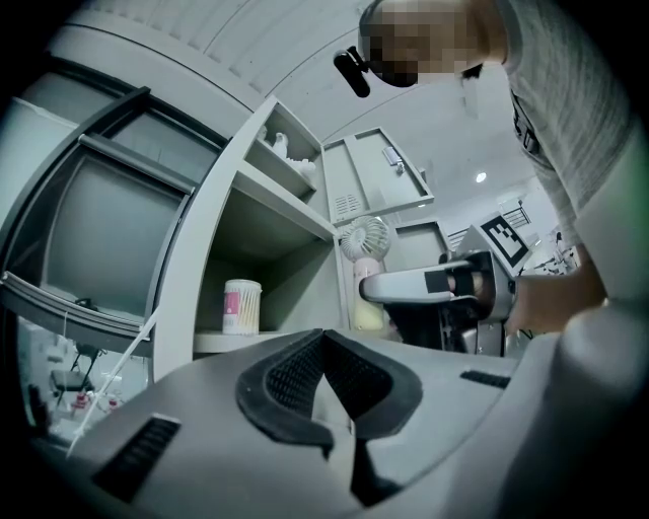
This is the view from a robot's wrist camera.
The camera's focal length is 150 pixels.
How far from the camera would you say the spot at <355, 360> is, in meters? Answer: ~0.079 m.
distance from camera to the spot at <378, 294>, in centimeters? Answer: ~12.7 cm.
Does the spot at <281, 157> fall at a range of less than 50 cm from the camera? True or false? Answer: True.
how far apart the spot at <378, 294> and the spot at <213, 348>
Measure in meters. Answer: ~0.195 m.
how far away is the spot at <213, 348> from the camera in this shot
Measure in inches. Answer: ~5.6 in.
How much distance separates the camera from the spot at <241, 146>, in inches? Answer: ~7.7 in.
